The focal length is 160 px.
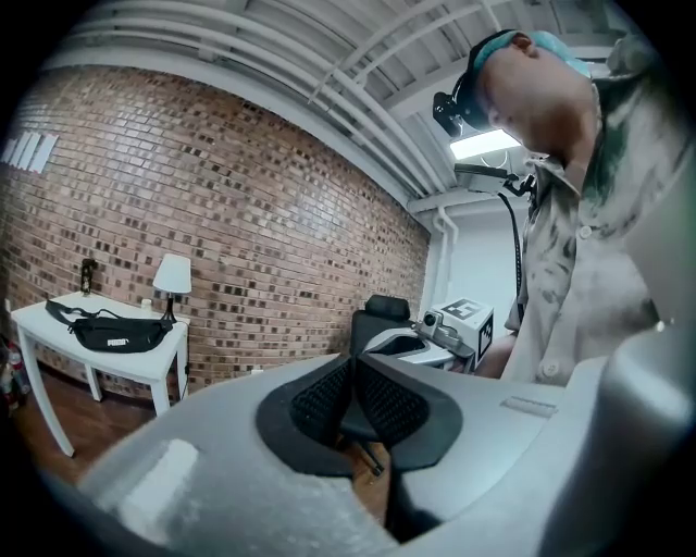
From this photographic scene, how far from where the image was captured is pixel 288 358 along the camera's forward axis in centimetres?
117.4

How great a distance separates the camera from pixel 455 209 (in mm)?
1710

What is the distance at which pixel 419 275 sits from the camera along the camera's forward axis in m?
2.353

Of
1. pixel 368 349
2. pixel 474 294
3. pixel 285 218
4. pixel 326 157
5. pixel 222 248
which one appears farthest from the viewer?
pixel 474 294

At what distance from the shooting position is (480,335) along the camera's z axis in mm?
161

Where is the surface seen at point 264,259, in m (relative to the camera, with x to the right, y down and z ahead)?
(-0.568, -0.099, 1.035)

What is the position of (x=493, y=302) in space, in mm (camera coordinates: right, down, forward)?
(1725, 346, 1575)

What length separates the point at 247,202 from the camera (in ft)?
3.028

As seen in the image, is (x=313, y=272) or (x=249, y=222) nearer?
(x=249, y=222)

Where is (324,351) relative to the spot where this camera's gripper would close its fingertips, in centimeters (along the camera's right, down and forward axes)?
(-22.6, 65.0, 127.9)

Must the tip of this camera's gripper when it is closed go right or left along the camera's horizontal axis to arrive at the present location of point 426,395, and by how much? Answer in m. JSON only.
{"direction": "right", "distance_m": 0.026}

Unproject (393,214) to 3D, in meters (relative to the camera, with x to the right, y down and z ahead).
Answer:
(0.527, -0.707, 1.854)

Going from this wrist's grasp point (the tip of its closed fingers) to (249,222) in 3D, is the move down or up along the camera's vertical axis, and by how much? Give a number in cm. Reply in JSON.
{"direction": "up", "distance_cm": 39.0}

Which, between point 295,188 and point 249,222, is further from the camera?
point 295,188

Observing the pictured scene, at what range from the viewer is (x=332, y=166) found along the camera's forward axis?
50.90 inches

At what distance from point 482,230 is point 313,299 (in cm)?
225.6

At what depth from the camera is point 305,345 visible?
126.0 centimetres

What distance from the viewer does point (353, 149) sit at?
1.411m

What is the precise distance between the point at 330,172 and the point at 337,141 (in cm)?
35.7

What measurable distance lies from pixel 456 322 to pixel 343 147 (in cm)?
172.1

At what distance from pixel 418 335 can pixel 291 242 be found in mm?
1106

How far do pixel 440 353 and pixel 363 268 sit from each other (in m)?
1.450

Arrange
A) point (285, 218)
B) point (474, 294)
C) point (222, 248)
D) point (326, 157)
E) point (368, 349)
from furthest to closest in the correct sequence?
point (474, 294) > point (326, 157) > point (285, 218) > point (222, 248) > point (368, 349)

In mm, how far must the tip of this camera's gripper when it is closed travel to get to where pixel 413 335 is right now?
146

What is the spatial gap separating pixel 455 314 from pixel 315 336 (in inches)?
50.82

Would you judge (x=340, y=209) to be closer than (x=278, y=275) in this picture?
No

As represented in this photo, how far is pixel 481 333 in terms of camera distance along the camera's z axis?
16.2cm
